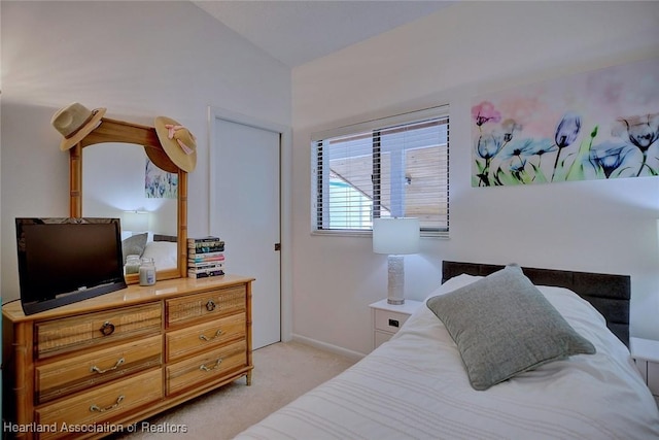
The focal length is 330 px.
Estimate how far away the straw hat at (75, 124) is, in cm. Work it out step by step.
Endpoints: (60, 148), (106, 109)
Physical size: about 34.9 cm
Size in the image = sqrt((106 - 60)^2 + (148 - 109)^2) = 60 px
Distance = focal length * physical size / size in the image = 330 * 34.9 / 60 = 191.9 cm
